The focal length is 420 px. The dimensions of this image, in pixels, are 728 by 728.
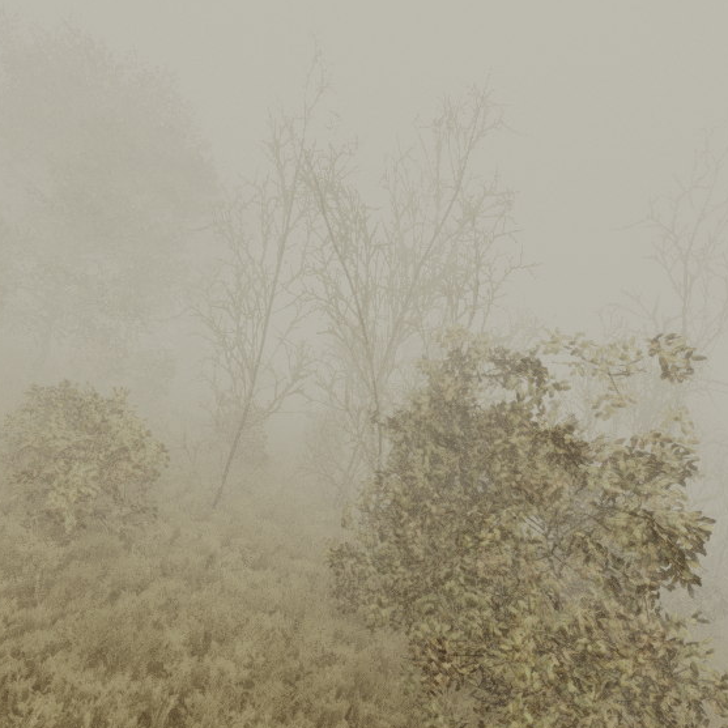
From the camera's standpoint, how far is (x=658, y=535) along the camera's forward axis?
155 inches

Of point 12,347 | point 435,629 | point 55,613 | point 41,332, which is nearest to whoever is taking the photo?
point 435,629

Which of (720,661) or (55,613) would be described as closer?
(55,613)

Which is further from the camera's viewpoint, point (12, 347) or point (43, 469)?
point (12, 347)

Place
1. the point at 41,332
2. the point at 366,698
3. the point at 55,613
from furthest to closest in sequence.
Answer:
the point at 41,332 → the point at 366,698 → the point at 55,613

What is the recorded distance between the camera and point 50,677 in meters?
5.03

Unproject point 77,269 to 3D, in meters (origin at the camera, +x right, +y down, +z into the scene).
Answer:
(-11.24, -3.64, 16.40)

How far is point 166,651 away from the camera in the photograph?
19.6ft

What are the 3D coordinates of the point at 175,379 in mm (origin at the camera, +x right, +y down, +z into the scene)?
(-14369, 1297, 31657)

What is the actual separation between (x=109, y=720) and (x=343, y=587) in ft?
15.5

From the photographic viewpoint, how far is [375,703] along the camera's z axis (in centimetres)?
656

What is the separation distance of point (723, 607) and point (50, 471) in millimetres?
22395

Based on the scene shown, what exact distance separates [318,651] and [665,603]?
54.8ft

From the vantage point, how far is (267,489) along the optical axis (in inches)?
554

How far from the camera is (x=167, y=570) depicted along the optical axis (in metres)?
7.91

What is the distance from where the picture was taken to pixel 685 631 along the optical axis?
5651 mm

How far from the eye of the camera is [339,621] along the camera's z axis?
7.93 meters

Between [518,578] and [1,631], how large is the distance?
22.9 ft

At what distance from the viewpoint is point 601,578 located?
497 centimetres

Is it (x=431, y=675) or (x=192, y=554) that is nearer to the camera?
(x=431, y=675)

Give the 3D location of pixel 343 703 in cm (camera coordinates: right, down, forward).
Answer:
(-31, 505, 600)
